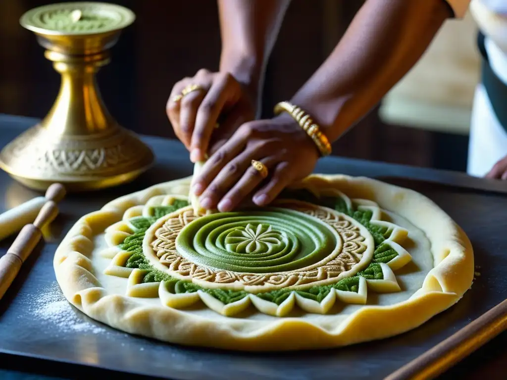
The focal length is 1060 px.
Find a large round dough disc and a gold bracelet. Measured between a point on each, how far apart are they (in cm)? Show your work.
Large round dough disc: pixel (267, 266), depth ≈ 94.8 cm
Gold bracelet: pixel (305, 125), depth ≈ 107.7 cm
Offset in the image plane ≈ 14.0 cm
Depth offset = 107.7 - 94.8 = 12.9 cm
Straight-line distance = sqrt(offset in the image plane^2 + depth offset^2) = sqrt(14.0^2 + 12.9^2) = 19.0 cm
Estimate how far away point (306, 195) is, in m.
1.10
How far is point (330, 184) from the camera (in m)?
1.12
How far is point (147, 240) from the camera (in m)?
0.99
